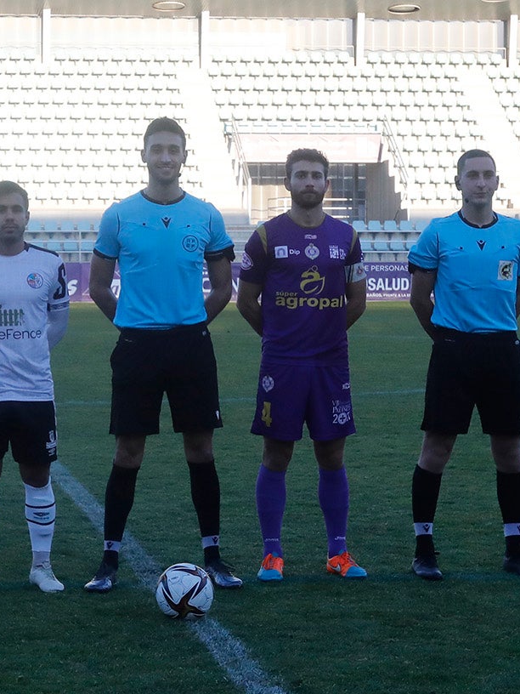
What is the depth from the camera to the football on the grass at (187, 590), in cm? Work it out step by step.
Edges: (155, 590), (213, 590)
Physical span across the view ≈ 22.5 cm
Span in the image = 213 − 155 = 58 px
Focal length ≈ 1300 px
Distance from the camera = focal length × physical span ÷ span in the image = 1300 × 22.5 ÷ 58 = 504.3 cm
